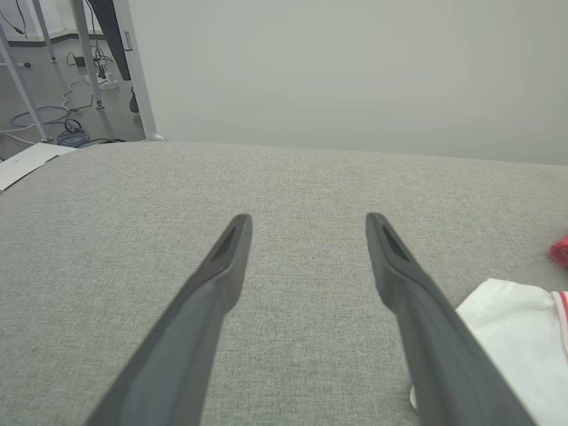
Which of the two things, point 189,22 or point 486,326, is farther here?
point 189,22

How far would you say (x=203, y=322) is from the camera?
0.228 ft

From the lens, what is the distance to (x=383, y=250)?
0.087m

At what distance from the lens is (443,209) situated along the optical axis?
0.994 ft

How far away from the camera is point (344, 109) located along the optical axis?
1.985 feet

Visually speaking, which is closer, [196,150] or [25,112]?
[196,150]

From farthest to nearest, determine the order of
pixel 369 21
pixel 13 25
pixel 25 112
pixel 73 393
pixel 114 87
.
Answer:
pixel 13 25 → pixel 114 87 → pixel 25 112 → pixel 369 21 → pixel 73 393

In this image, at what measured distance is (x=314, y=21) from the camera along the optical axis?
50.4cm

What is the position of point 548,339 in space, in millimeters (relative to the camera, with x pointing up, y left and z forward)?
(-92, -190, 195)

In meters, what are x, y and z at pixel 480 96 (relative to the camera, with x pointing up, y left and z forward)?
(0.243, -0.408, 0.565)

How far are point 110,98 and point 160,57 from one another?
3.898ft

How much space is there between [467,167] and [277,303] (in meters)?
0.350

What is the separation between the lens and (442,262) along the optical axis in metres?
0.245

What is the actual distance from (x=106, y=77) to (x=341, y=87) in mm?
1621

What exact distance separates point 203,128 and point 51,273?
19.36 inches

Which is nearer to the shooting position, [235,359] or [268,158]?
[235,359]

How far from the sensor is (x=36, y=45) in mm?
2184

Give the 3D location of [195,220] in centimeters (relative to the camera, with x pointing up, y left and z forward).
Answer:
(-0.6, 8.3, 27.7)

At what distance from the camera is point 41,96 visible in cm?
151.0

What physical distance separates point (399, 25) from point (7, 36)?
304.0 cm

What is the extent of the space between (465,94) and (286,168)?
464mm

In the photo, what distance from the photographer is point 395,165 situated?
0.384m

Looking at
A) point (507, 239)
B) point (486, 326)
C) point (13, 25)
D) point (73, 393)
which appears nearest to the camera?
point (73, 393)
